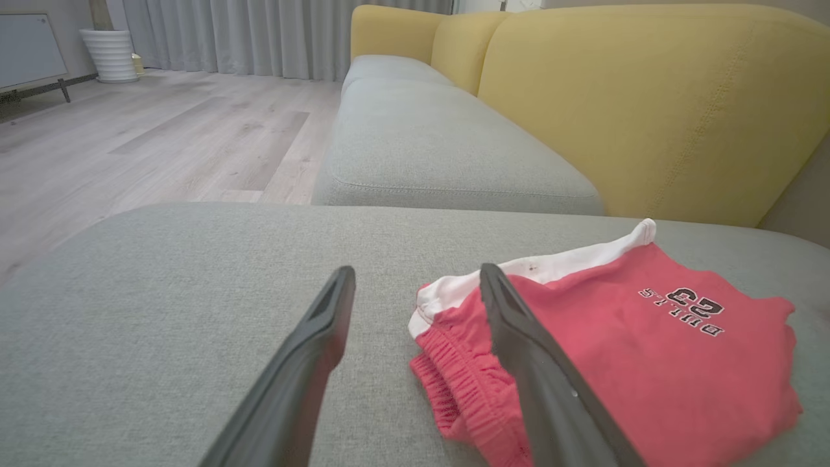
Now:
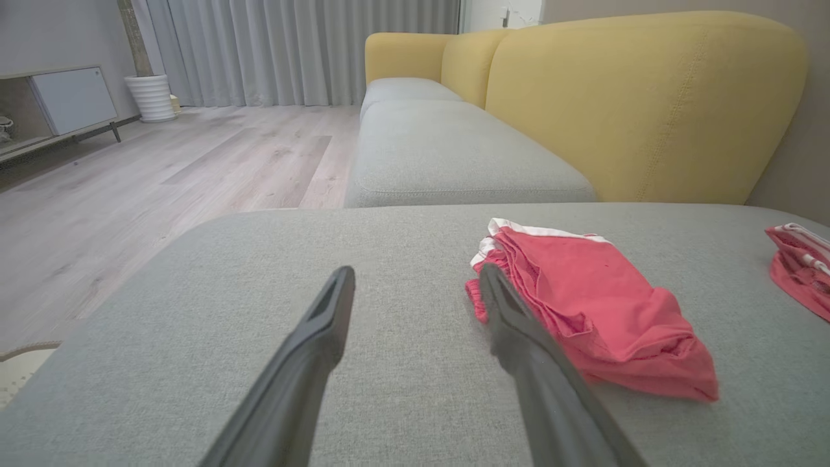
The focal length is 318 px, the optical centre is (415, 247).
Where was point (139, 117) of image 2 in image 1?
[95, 75]
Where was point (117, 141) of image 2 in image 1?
[65, 101]
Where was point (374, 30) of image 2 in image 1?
[363, 2]
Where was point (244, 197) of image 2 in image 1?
[203, 175]
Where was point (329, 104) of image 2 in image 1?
[310, 77]
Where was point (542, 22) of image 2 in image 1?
[544, 7]
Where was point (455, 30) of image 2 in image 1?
[448, 10]
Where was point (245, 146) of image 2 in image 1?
[211, 117]
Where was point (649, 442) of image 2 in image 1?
out of view
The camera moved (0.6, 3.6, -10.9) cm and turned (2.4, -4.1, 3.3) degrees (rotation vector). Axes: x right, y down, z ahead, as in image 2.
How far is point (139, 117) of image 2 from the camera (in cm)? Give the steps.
Match in image 1: (95, 75)
Lens distortion: too large to triangulate
Estimated depth ~ 270.7 cm
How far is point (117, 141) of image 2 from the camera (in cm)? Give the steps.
Match in image 1: (65, 101)
Lens distortion: too large to triangulate
Estimated depth ~ 215.4 cm
